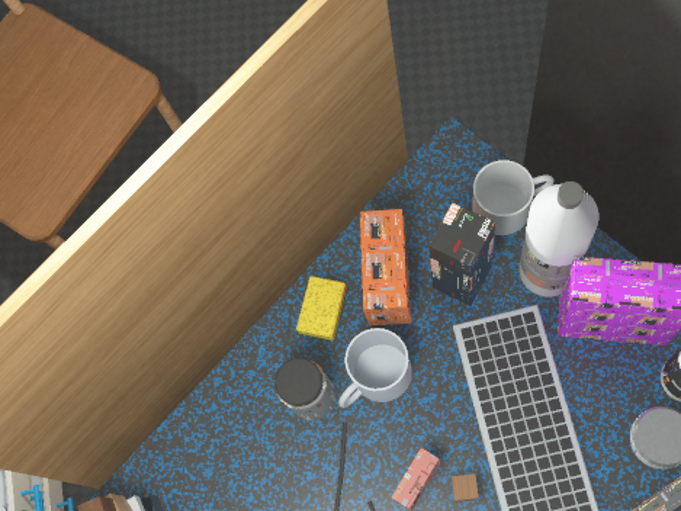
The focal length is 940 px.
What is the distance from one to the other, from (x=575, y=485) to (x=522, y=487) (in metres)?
0.07

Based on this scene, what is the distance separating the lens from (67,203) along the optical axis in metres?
1.95

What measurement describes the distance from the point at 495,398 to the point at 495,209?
0.973 ft

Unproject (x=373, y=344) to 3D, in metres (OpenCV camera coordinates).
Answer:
(0.050, 0.134, 1.407)

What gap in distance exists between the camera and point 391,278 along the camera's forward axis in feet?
4.41

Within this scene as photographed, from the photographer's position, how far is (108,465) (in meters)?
1.76

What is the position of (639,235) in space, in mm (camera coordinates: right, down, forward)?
(649, -43, 2023)

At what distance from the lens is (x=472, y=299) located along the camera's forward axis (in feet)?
4.59

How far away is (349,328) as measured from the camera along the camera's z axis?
4.694 ft

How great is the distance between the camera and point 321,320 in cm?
140.8

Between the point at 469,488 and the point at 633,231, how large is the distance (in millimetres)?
936

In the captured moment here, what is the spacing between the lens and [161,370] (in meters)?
1.65

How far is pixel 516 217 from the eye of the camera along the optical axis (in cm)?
137.9

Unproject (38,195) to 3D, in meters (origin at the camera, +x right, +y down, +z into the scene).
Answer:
(-0.626, -0.125, 1.967)

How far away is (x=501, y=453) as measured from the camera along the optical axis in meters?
1.33
